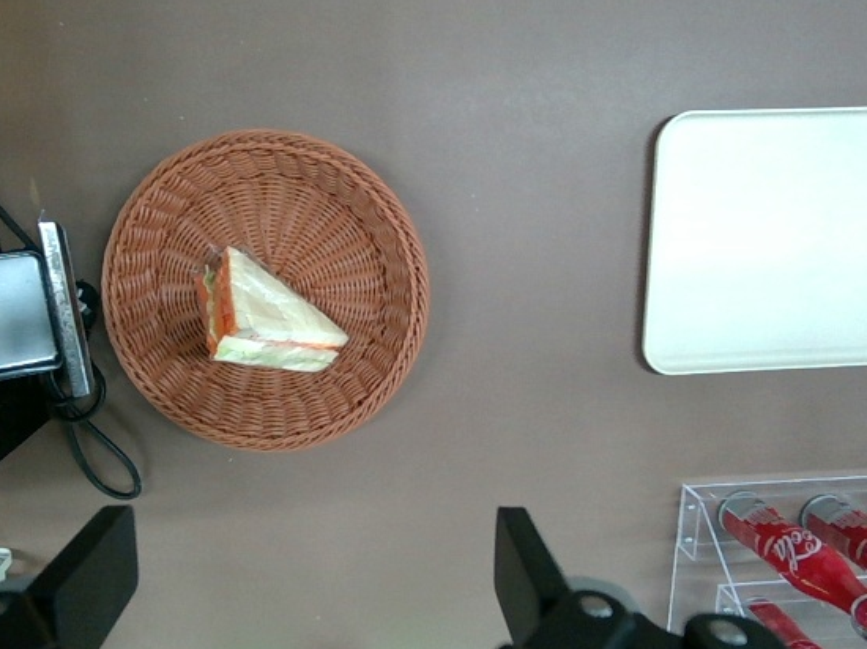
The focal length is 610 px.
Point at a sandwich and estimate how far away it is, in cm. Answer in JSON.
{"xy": [259, 323], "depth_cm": 49.3}
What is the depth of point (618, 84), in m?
0.581
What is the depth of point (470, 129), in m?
0.582
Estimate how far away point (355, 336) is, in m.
0.605
